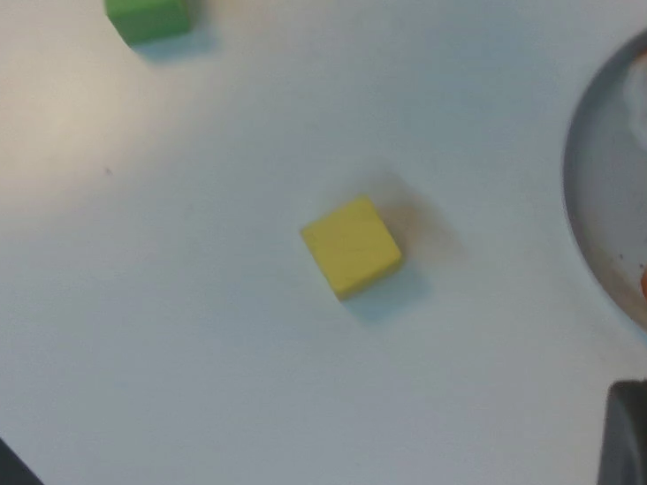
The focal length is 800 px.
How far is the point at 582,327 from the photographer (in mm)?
376

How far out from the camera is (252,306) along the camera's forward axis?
15.39 inches

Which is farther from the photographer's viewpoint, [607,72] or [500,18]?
[500,18]

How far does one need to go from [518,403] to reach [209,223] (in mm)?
173

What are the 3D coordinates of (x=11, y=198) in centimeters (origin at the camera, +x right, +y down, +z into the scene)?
(-15.7, -2.2, 41.3)

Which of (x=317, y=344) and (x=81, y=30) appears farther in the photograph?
(x=81, y=30)

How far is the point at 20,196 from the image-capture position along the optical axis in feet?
1.354

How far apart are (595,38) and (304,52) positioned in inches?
5.91

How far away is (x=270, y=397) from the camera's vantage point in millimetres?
381

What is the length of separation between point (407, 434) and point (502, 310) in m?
0.074

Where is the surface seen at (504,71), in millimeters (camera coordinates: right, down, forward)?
(93, -87, 408)

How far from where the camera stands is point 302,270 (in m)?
0.393

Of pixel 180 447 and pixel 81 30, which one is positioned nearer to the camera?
pixel 180 447

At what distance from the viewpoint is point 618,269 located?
0.378 meters

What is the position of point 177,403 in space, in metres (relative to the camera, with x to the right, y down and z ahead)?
(-0.069, 0.076, 0.384)

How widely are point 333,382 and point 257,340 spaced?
0.138 ft

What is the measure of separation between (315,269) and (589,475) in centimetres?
16.0

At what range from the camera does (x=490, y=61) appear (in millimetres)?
410

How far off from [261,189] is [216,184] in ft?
0.074

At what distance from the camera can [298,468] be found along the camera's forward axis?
37.3cm

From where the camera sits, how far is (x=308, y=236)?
359mm
